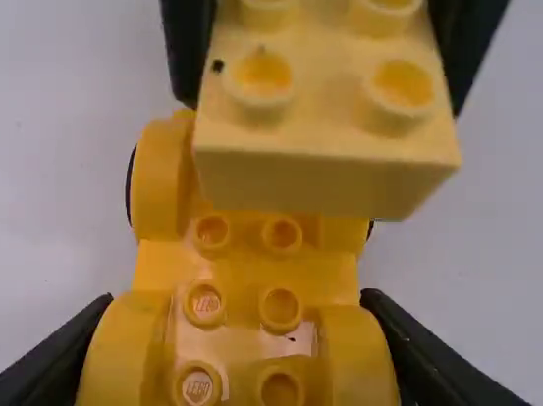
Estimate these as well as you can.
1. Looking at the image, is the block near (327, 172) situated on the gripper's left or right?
To grasp the block near (327, 172), the jaws have to slide right.
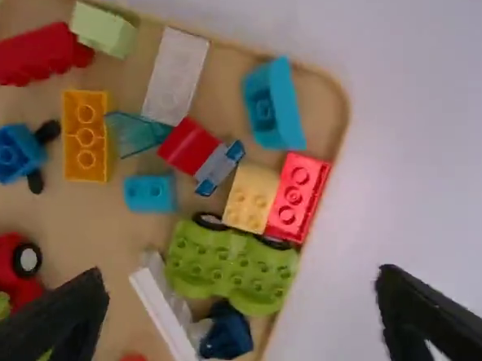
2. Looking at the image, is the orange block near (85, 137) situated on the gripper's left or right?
To grasp the orange block near (85, 137), the jaws have to slide left.
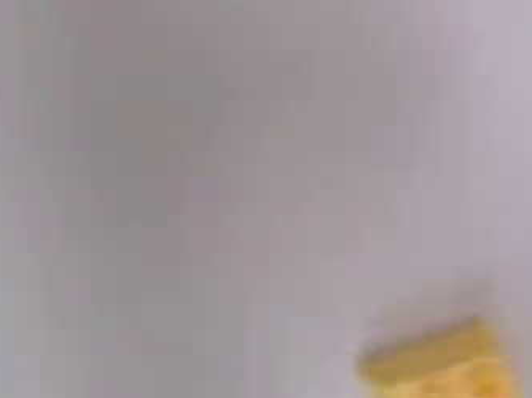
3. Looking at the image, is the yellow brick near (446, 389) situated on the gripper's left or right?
To grasp the yellow brick near (446, 389), the jaws have to slide right.
